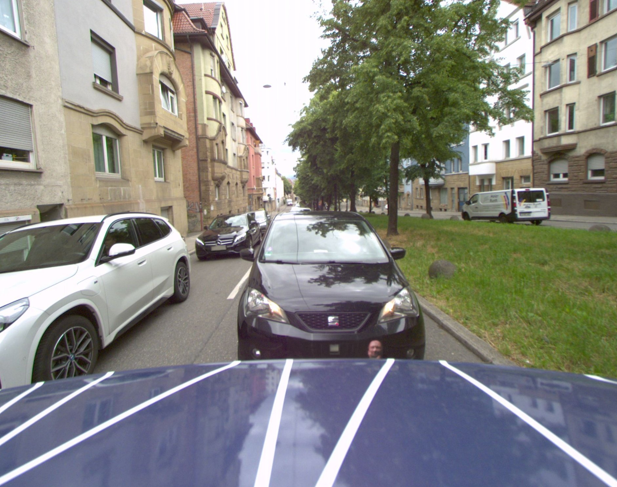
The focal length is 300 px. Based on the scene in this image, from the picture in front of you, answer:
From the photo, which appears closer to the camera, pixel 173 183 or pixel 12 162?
pixel 12 162

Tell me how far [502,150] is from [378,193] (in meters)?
11.2

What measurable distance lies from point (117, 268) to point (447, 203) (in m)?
40.7

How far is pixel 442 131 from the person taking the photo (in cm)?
772

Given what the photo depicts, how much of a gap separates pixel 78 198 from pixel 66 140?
173cm

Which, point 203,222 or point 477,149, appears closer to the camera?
point 203,222

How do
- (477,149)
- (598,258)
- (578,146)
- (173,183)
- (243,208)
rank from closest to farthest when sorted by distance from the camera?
(598,258) < (173,183) < (578,146) < (477,149) < (243,208)

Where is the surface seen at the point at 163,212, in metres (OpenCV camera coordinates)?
(-7.52, -1.62, 14.81)

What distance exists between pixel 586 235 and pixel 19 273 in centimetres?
1399

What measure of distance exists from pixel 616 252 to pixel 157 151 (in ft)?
54.0

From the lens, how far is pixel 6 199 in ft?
20.7

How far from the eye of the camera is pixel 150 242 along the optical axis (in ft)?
15.1

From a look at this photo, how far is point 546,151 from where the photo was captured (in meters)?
21.8

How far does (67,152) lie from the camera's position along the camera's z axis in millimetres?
8035

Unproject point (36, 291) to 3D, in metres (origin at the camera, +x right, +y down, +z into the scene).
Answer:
(-2.48, 0.44, 2.63)

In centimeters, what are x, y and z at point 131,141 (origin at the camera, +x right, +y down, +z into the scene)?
(-724, -412, 1128)

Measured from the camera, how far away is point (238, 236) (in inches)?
370

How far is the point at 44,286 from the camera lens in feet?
9.34

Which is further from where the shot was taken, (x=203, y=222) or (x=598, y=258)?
(x=203, y=222)

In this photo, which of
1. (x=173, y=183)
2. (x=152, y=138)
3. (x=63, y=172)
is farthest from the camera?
(x=173, y=183)

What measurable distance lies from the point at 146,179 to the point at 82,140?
4.00 m

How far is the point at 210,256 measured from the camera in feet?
30.3

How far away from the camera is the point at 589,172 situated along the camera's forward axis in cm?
1974
